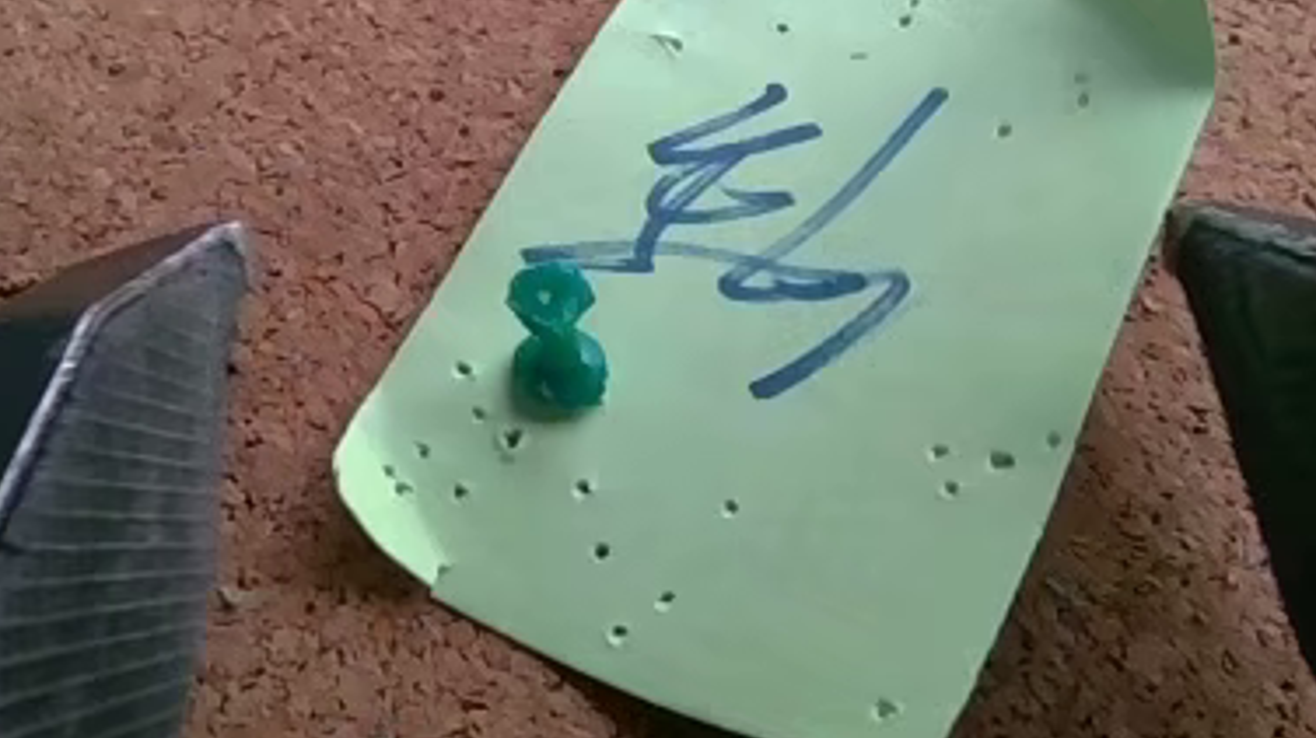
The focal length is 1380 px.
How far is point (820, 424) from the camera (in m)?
0.106
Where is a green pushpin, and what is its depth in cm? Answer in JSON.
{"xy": [554, 365], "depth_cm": 10.7}
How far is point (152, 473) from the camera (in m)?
0.081
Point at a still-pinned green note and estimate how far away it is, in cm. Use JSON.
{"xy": [859, 173], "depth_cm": 12.0}
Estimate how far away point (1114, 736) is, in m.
0.093
